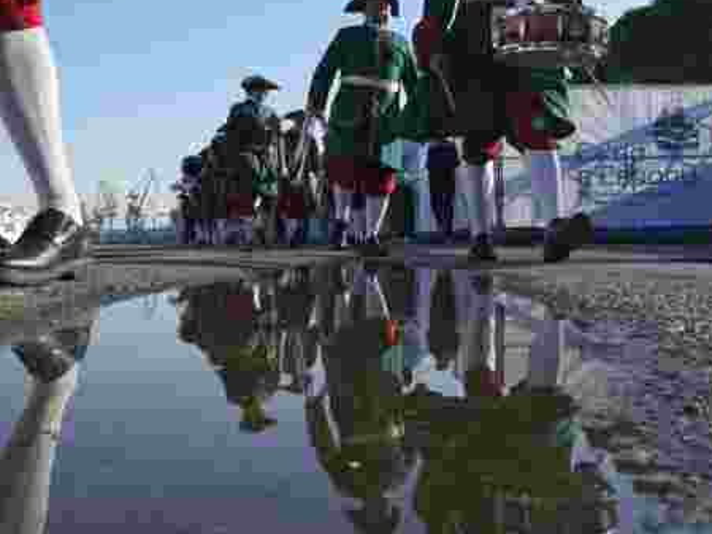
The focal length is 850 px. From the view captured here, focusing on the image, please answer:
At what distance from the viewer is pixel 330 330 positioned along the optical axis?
1632mm

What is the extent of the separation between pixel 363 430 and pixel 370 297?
157 cm

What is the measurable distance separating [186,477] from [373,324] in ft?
3.58

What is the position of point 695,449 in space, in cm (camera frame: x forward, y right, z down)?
(76, 27, 15)

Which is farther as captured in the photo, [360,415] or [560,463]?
[360,415]

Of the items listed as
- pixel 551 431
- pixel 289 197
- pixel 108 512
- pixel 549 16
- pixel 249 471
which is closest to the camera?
pixel 108 512

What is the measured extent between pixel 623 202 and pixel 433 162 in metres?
4.23

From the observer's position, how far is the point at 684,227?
18.3m

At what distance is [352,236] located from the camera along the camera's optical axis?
8997 mm

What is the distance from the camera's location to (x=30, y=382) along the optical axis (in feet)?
3.35

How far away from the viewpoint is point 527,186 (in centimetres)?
1764

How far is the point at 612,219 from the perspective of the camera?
18216 mm

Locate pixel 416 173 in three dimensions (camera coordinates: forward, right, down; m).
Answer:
(18.13, 1.13, -1.91)

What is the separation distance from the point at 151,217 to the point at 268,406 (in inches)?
1980

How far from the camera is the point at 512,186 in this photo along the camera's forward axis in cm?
1773

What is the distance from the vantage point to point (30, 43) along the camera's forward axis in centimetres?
234

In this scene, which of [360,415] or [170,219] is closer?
[360,415]

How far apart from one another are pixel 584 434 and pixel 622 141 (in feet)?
60.1

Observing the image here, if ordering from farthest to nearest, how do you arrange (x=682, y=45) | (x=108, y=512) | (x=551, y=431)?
(x=682, y=45)
(x=551, y=431)
(x=108, y=512)

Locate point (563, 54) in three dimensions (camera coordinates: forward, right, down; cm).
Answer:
(426, 92, -98)

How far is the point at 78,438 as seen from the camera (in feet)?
2.49

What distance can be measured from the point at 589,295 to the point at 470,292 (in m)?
0.35
